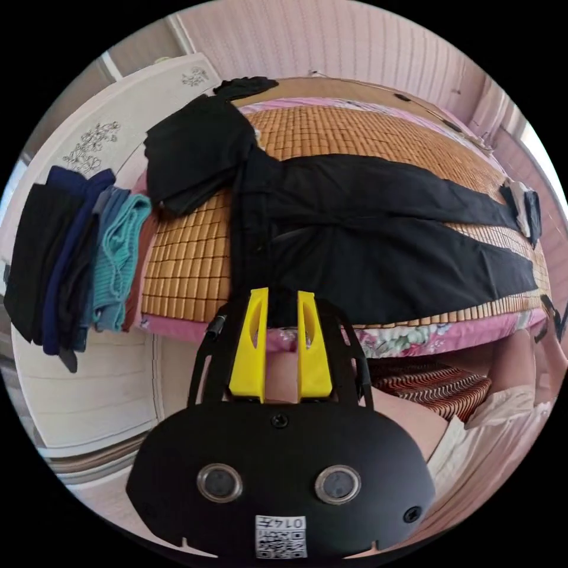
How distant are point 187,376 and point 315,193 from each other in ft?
3.734

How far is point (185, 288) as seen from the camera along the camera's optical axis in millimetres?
305

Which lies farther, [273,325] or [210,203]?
[210,203]

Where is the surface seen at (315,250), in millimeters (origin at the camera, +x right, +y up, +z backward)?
(47, 62, -258)

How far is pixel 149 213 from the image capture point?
25.4cm

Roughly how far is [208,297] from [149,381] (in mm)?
1097

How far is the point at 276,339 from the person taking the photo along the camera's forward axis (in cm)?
27.3

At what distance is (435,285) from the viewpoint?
22.6cm

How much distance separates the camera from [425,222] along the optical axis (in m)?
0.233

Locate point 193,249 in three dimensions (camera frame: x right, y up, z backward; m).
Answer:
(-0.198, 0.086, -0.324)

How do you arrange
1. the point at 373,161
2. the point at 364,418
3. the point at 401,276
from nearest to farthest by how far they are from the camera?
the point at 364,418 < the point at 401,276 < the point at 373,161

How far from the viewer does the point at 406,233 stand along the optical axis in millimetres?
239

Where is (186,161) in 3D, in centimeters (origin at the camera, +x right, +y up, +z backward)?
(-20.3, 26.3, -24.6)

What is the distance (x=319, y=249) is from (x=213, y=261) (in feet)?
0.668

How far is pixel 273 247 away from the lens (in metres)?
0.273

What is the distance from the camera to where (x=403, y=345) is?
24.7cm

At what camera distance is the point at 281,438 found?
40 mm

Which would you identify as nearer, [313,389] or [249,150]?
[313,389]

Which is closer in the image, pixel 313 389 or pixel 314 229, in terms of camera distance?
pixel 313 389

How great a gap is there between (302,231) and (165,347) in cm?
114.6

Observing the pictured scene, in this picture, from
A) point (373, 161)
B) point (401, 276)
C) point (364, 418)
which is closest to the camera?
point (364, 418)

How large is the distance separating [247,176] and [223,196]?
8.5 centimetres

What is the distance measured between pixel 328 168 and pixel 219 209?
26.3 cm
